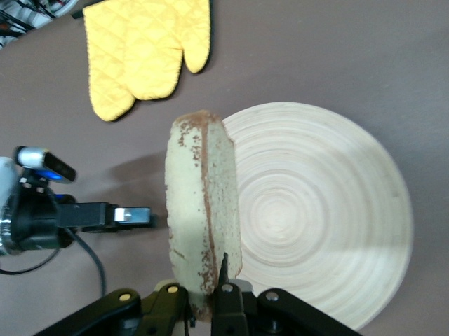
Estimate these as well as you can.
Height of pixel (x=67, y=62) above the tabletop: 0.0 inches
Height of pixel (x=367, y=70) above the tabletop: 0.0 inches
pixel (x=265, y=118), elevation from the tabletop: 1.4 inches
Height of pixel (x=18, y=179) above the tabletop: 6.9 inches
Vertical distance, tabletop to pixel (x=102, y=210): 5.9 inches
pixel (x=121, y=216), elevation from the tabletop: 5.3 inches
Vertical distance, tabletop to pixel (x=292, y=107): 1.5 inches
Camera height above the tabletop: 15.3 inches
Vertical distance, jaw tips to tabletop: 9.2 inches
